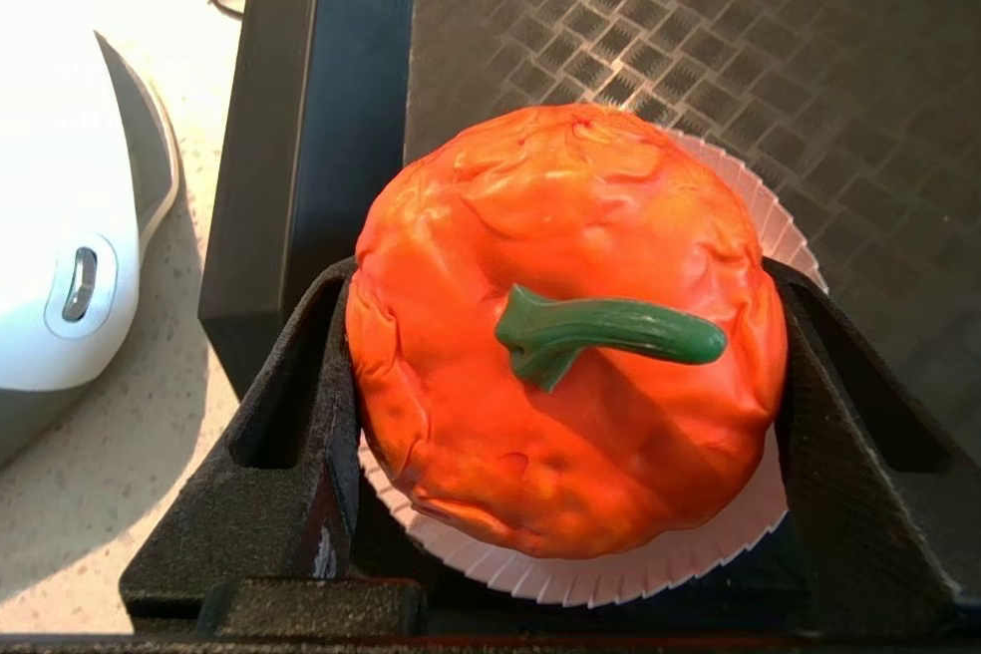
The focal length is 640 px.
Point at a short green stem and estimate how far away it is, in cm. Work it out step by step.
Position in the image: (545, 328)
Endpoints: (496, 333), (712, 361)
Apparent size = sqrt((712 - 496)^2 + (361 - 333)^2) = 218 px
Physical size ≈ 2.5 cm
Depth = focal length * physical size / apparent size = 640 * 2.5 / 218 = 7.3 cm
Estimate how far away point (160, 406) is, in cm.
19.4
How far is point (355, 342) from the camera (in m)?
0.089
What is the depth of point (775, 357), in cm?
8.5
